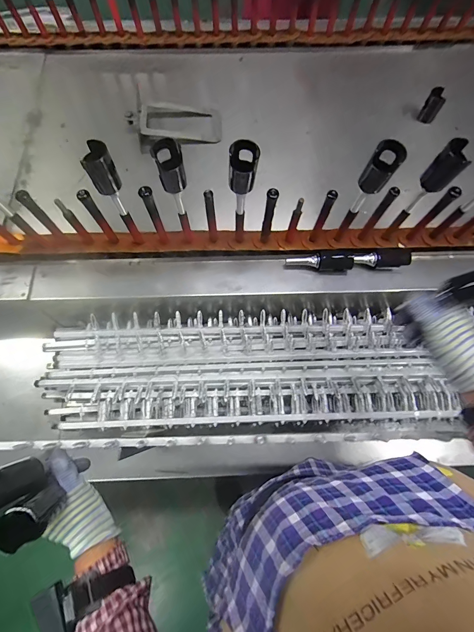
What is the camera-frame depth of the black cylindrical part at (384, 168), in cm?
45.3
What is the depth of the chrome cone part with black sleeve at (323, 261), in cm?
63.7
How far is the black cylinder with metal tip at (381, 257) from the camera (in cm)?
62.6
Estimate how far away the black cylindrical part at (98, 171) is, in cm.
46.0
